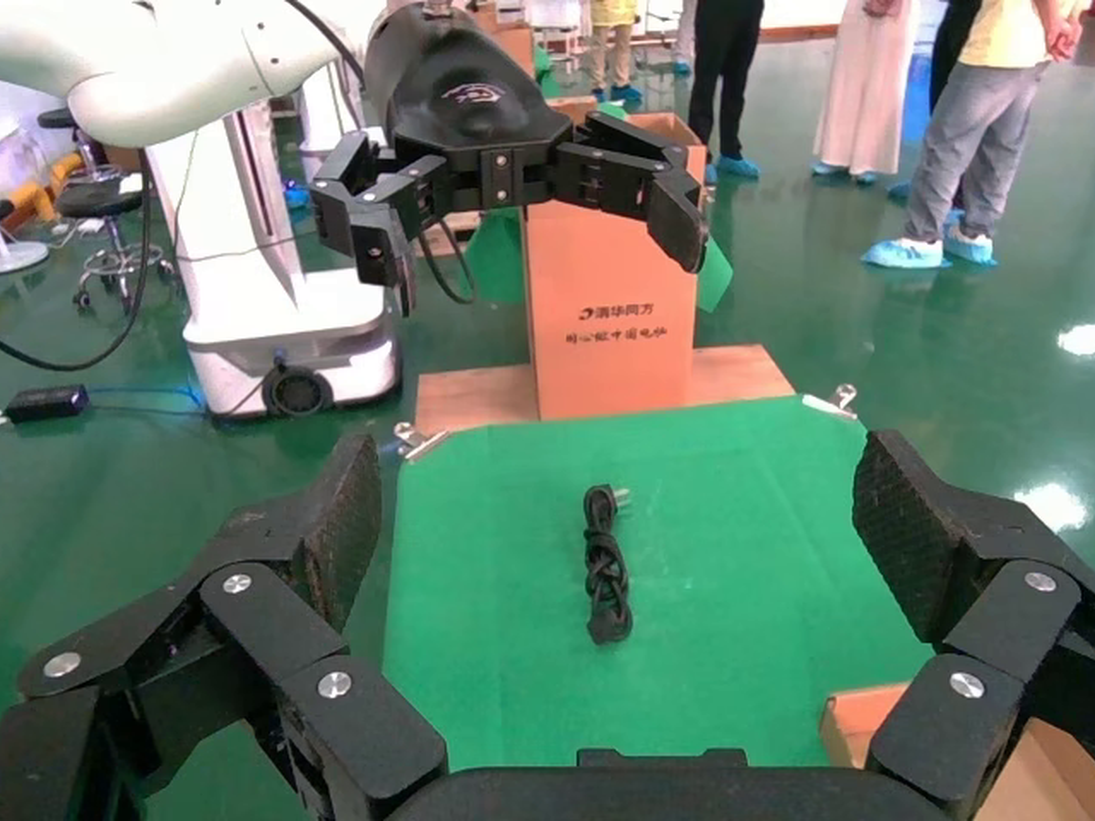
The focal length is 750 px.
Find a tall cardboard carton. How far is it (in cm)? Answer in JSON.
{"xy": [611, 291], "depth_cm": 178.5}
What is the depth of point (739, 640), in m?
0.70
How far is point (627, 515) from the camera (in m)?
0.85
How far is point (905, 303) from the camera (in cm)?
273.9
